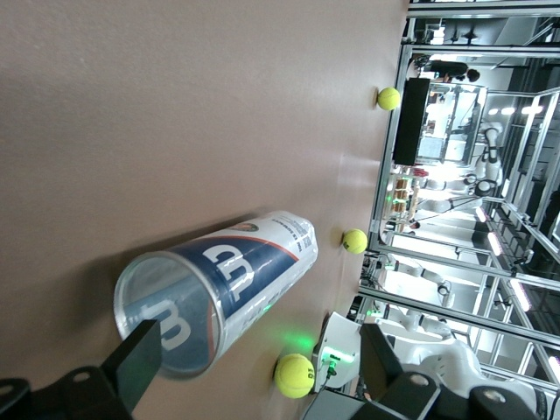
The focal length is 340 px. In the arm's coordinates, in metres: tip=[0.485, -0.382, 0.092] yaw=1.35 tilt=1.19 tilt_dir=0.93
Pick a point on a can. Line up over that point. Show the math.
Can: at (206, 286)
Spot straight below the gripper: (113, 291)
Gap right in the image ≈ 0.016 m
Gap up in the image ≈ 0.009 m
Image right, in the arm's axes = (cos(yaw), sin(yaw)) = (cos(1.35), sin(1.35)) = (0.219, 0.976)
Image up, in the arm's axes = (-sin(yaw), cos(yaw)) = (-0.976, 0.219)
Move = gap right × image right + gap up × image up = 0.016 × (0.219, 0.976) + 0.009 × (-0.976, 0.219) = (-0.005, 0.018) m
Target = tip + move = (0.485, -0.382) + (-0.005, 0.018) = (0.480, -0.364) m
Distance to move = √((-0.005)² + 0.018²) = 0.019 m
Lined up before the move (within 0.02 m)? 0.019 < 0.02, so yes
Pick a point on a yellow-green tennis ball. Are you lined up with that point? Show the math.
Yellow-green tennis ball: at (294, 374)
Spot straight below the gripper: (113, 291)
Gap right in the image ≈ 0.231 m
Gap up in the image ≈ -0.339 m
Image right, in the arm's axes = (cos(yaw), sin(yaw)) = (cos(1.35), sin(1.35)) = (0.219, 0.976)
Image up, in the arm's axes = (-sin(yaw), cos(yaw)) = (-0.976, 0.219)
Move = gap right × image right + gap up × image up = 0.231 × (0.219, 0.976) + (-0.339) × (-0.976, 0.219) = (0.381, 0.151) m
Target = tip + move = (0.485, -0.382) + (0.381, 0.151) = (0.866, -0.231) m
Distance to move = √(0.381² + 0.151²) = 0.410 m
Lined up (within 0.02 m)? 0.410 ≥ 0.02, so no
